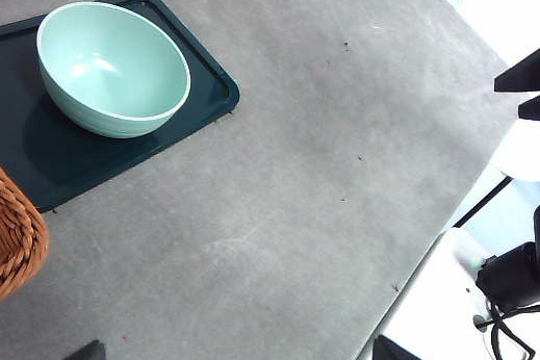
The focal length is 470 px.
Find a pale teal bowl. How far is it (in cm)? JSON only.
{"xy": [113, 71], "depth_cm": 44.2}
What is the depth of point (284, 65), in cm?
57.0
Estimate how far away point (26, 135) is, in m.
0.38
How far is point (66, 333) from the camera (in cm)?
32.7
